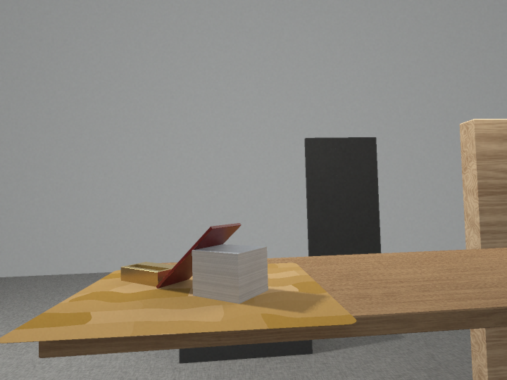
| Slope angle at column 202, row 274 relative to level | 90 degrees |
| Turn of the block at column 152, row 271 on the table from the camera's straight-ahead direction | 56 degrees |
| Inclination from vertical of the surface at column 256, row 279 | 0 degrees |
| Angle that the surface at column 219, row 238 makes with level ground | 40 degrees |
